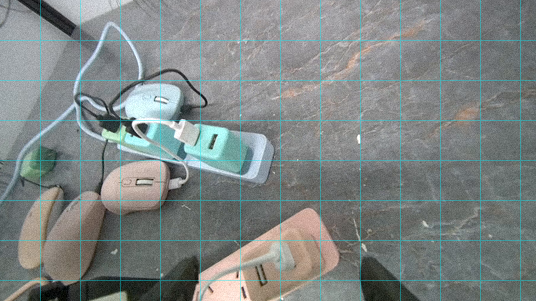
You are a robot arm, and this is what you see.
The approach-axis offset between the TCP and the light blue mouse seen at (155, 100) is 215 millimeters.
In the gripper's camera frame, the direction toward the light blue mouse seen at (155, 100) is up.
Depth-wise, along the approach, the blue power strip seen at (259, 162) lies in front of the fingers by 105 millimeters.
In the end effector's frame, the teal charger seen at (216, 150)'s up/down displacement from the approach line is 21 millimeters up.
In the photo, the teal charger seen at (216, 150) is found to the left of the gripper.
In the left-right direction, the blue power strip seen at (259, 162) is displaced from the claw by 20 millimeters left.
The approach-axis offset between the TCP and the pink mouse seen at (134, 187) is 130 millimeters.
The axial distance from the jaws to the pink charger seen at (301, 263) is 8 millimeters.
